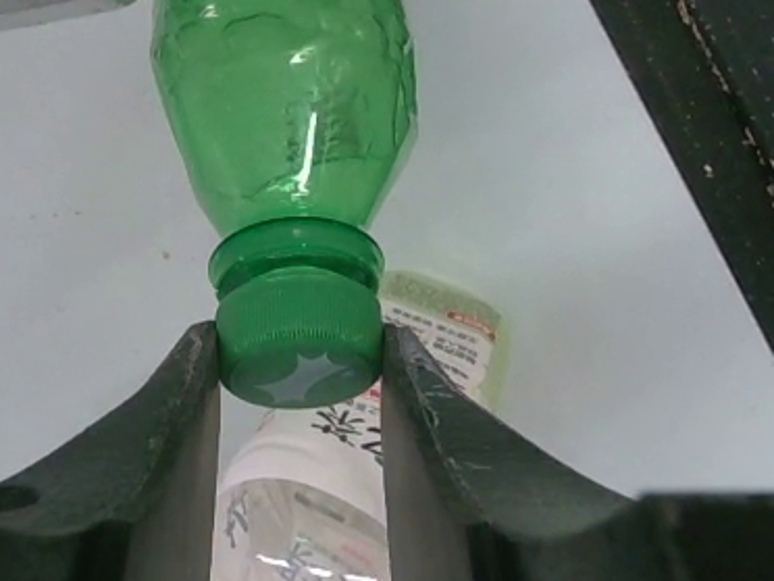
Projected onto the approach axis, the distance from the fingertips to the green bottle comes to 5.1cm.
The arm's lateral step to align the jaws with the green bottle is 0.5cm to the left.
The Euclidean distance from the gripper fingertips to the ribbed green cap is 1.7cm.
